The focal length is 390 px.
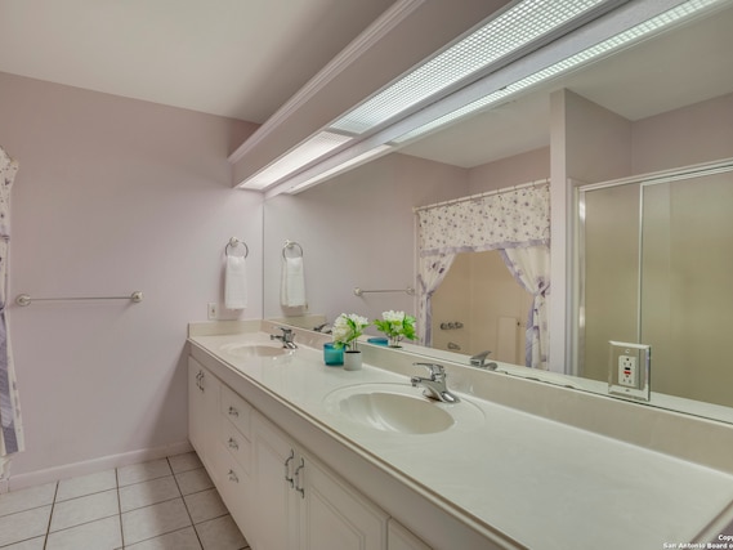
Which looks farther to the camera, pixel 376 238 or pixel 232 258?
pixel 232 258

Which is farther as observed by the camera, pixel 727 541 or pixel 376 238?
pixel 376 238

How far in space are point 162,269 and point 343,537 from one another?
220 cm

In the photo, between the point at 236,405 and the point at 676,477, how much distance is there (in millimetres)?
1595

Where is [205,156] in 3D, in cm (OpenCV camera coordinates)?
(-115, -85, 276)

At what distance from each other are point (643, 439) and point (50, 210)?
2.98 meters

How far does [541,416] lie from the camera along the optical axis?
1.20 meters

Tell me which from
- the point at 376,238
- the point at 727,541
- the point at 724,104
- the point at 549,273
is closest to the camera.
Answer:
the point at 727,541

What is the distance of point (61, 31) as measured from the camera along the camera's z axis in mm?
1832

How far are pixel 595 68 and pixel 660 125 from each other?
250 millimetres

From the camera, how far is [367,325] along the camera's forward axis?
190 centimetres

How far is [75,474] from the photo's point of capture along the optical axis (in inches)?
93.2

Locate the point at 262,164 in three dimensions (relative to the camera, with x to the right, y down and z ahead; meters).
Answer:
(-0.65, -0.69, 2.39)

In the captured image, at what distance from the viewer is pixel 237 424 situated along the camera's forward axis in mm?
1771

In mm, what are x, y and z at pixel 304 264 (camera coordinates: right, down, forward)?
(-415, -69, 2591)

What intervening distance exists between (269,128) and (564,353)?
6.21ft

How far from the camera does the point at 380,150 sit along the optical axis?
1.87 m

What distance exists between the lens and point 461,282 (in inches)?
61.9

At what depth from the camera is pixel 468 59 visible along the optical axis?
1212mm

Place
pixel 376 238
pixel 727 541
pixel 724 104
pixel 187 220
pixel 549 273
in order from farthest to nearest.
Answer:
pixel 187 220 → pixel 376 238 → pixel 549 273 → pixel 724 104 → pixel 727 541

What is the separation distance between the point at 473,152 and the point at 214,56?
58.7 inches

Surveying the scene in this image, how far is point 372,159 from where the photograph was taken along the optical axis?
6.49ft
